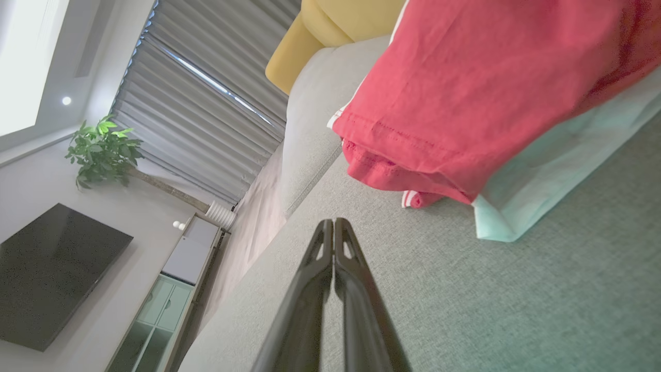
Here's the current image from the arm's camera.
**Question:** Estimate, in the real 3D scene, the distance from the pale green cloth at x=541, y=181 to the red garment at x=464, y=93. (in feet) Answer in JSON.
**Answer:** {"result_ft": 0.2}

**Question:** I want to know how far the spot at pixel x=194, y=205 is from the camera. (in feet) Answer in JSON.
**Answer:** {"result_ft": 10.9}

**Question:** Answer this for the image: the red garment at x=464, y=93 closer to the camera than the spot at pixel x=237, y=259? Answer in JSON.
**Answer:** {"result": true}

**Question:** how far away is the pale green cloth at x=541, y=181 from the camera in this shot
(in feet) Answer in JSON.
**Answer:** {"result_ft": 0.4}

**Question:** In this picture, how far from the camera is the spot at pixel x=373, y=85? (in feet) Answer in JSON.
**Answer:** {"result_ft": 0.6}

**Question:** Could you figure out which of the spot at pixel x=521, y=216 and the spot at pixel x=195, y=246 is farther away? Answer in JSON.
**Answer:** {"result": "spot at pixel x=195, y=246"}

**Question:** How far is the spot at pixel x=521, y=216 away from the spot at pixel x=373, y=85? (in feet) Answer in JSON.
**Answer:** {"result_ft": 0.4}

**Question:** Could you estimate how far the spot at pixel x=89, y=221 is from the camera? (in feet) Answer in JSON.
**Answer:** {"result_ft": 7.6}

